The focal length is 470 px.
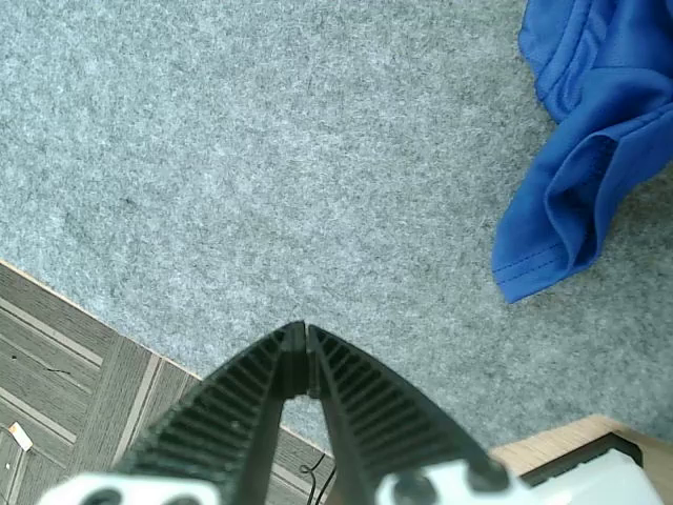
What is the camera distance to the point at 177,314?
27.8 centimetres

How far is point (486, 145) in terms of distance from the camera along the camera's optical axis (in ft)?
0.725

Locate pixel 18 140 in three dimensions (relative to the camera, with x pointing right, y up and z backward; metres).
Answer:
(-0.194, 0.070, -0.292)

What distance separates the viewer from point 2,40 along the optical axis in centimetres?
28.6

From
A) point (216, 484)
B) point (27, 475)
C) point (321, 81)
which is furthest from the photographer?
point (27, 475)

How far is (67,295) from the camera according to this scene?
297 mm

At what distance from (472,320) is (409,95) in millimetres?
113

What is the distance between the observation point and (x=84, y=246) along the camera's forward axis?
0.948ft

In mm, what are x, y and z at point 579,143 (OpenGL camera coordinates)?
(92, 41, -177)

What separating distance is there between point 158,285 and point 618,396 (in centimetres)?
24.5

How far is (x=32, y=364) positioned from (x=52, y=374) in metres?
0.059

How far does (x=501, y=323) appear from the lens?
230mm

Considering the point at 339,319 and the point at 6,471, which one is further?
the point at 6,471

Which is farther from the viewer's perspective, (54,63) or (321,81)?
(54,63)

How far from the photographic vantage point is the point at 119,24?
263mm

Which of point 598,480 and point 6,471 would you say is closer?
point 598,480

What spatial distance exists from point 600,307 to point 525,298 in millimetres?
32

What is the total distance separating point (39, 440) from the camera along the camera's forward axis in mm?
1147

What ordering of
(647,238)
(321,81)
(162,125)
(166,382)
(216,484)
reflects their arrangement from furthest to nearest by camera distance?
1. (166,382)
2. (162,125)
3. (321,81)
4. (647,238)
5. (216,484)

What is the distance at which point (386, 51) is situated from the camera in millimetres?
227

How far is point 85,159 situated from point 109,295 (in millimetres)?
82

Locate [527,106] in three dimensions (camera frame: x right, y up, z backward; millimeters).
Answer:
(87, 66, -214)

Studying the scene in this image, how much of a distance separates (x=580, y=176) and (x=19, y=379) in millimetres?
1321
